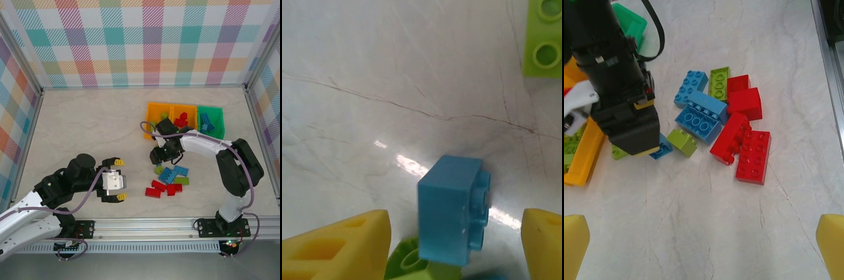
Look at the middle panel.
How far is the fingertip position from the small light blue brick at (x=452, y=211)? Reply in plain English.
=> The separation between the fingertips and the small light blue brick at (x=452, y=211) measures 0.005 metres.
